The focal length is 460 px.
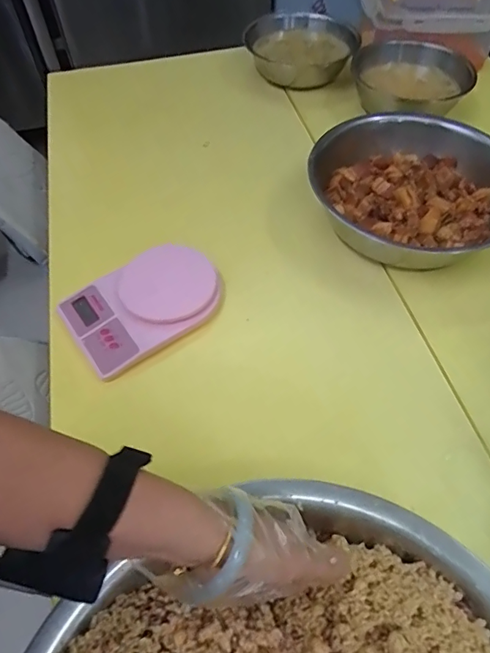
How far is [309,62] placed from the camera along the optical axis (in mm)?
982

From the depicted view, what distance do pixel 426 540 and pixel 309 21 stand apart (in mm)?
1140

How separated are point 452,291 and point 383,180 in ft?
0.705

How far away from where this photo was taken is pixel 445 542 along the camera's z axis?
0.366 metres

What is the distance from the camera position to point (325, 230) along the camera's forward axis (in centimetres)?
72.7

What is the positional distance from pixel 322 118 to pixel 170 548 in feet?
3.376

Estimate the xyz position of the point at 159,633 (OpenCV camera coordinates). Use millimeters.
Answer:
(-67, 241, 359)

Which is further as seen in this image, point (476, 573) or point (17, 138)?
point (17, 138)

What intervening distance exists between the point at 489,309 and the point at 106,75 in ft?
3.317

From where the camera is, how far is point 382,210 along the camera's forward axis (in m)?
0.722

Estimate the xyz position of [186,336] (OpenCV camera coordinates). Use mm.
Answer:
(-81, 15, 643)

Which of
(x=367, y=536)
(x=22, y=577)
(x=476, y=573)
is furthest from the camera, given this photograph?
(x=367, y=536)

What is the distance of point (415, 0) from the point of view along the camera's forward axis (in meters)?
1.045

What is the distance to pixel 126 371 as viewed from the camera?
2.020 feet

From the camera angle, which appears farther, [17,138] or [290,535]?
[17,138]

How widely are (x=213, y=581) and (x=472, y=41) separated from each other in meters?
1.194

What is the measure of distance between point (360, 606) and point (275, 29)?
46.77 inches

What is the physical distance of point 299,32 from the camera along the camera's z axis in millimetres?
1102

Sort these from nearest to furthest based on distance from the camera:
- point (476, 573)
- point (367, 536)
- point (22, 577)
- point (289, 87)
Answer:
point (22, 577) < point (476, 573) < point (367, 536) < point (289, 87)

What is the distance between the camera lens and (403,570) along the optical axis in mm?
368

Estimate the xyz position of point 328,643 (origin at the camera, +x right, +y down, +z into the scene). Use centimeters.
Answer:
(6.3, 23.8, 34.1)

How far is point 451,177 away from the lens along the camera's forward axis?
2.507 feet

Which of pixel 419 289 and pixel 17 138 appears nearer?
pixel 419 289
